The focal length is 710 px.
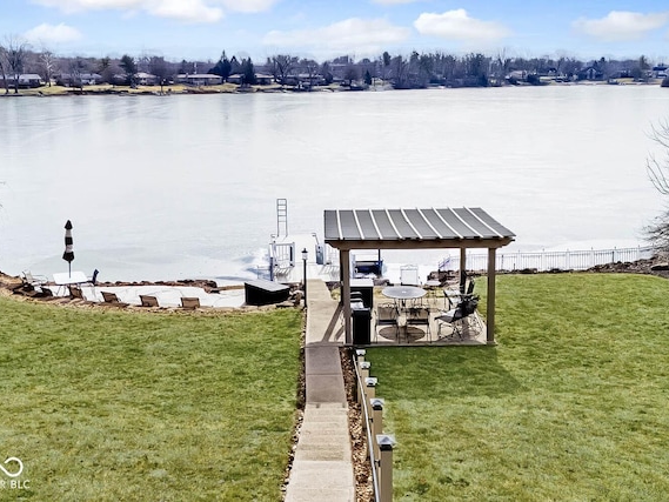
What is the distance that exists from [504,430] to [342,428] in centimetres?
195

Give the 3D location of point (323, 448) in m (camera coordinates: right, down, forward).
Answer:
(-0.12, 2.19, 7.91)

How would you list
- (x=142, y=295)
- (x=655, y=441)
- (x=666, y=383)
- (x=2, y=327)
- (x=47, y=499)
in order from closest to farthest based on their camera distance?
(x=47, y=499), (x=655, y=441), (x=666, y=383), (x=2, y=327), (x=142, y=295)

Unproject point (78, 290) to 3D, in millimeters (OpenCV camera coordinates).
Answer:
(-5825, 909, 16173)

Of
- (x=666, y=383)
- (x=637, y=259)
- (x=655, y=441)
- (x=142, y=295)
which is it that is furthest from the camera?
(x=637, y=259)

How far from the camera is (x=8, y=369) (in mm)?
10621

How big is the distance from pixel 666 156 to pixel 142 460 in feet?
137

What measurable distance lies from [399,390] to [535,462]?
2.89 metres

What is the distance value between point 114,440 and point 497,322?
8072 mm

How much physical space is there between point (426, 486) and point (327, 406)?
2.60 metres

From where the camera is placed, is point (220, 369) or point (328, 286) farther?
point (328, 286)

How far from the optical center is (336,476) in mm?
7094

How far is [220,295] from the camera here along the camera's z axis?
17.3 metres

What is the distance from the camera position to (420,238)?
12.1 metres

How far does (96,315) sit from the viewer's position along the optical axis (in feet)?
46.0

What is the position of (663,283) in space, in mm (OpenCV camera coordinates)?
(7929, 793, 17176)

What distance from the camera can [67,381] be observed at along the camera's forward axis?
1023 cm

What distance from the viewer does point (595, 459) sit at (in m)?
7.76

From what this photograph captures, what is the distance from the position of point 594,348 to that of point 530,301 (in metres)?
3.07

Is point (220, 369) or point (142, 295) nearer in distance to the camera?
point (220, 369)

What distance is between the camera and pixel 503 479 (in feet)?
23.7

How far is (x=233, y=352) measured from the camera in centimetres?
1178

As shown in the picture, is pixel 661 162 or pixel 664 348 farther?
pixel 661 162
